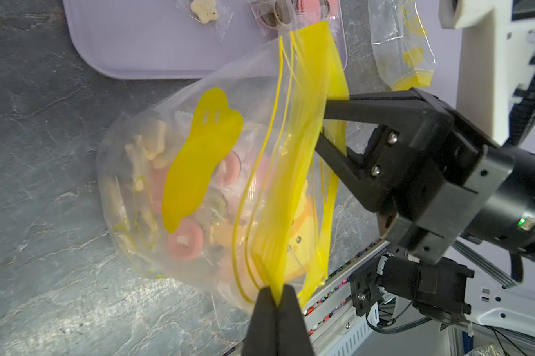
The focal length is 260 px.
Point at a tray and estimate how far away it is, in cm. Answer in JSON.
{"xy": [119, 2], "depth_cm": 24.1}
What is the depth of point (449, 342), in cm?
70.3
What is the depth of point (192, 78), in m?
0.284
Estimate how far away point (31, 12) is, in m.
0.204
